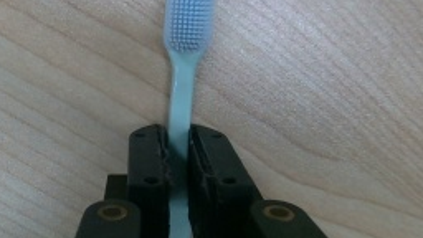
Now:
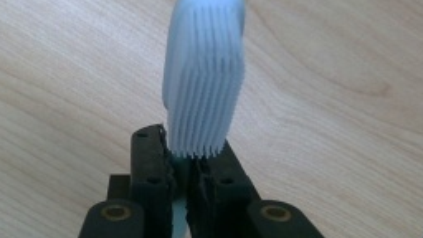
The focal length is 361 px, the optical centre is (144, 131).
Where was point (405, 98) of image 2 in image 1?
out of view
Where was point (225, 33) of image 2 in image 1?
moved
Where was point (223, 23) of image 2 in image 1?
moved
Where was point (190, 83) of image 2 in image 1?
moved
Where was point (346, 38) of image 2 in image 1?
out of view
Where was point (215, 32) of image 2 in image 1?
moved
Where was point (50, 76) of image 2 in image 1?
out of view
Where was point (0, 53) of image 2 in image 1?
out of view
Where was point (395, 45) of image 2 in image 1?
out of view
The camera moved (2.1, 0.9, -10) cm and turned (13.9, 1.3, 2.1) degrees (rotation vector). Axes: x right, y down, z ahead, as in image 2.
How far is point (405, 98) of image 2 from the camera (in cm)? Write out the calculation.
Match in image 1: out of view, so can't triangulate
Depth by eye ≈ 20.6 cm
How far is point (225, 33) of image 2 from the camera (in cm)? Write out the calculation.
Match in image 1: it moved, so can't triangulate
Depth by eye ≈ 7.2 cm
